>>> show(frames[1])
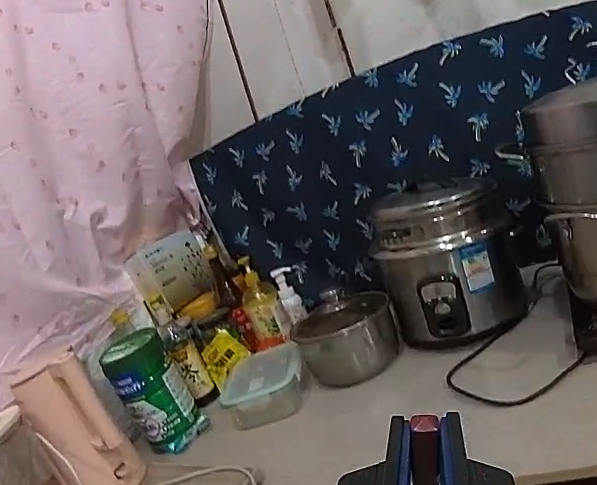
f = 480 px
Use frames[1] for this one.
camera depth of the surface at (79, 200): 95.9 centimetres
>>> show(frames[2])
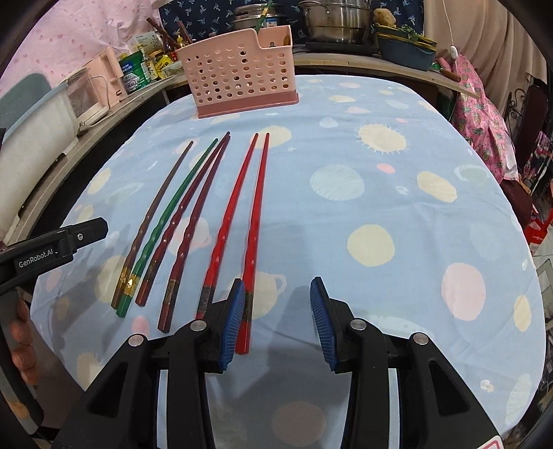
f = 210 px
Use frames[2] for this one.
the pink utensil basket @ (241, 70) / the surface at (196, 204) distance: 24.0 centimetres
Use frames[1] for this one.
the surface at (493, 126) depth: 87.6 centimetres
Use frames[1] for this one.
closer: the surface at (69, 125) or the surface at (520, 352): the surface at (520, 352)
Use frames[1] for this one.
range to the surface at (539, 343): 66.4 centimetres
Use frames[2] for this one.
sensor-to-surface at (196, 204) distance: 18.9 centimetres
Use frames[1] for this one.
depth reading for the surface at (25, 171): 82.9 centimetres
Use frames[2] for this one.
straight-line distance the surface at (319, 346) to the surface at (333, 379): 2.2 centimetres
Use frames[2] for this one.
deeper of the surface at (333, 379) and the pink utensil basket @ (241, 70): the pink utensil basket @ (241, 70)
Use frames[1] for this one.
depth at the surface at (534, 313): 77.1 centimetres
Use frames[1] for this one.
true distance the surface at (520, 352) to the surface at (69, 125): 99.8 centimetres
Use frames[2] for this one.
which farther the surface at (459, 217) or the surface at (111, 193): the surface at (111, 193)
